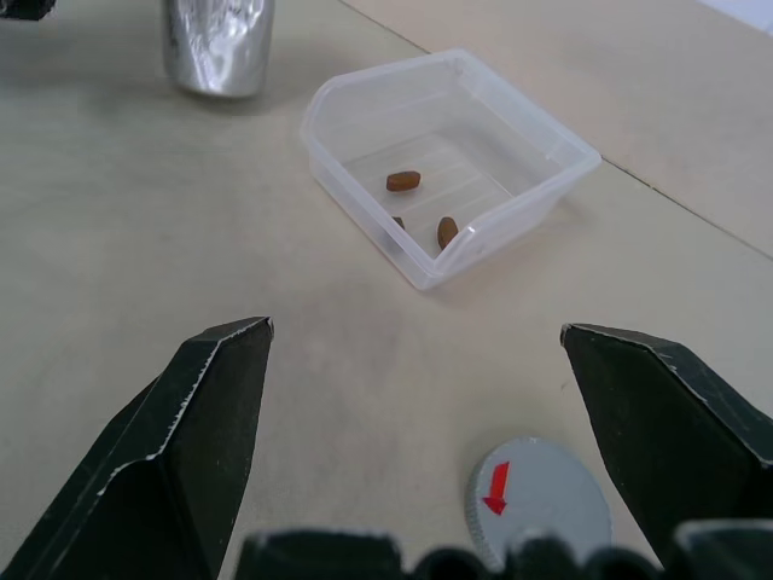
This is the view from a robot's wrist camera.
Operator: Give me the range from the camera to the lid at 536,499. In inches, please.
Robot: 6.5 inches
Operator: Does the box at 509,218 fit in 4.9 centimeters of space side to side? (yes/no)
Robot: No
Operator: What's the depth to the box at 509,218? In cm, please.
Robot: 20.0 centimeters
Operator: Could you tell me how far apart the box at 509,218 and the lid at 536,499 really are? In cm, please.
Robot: 10.9 centimeters
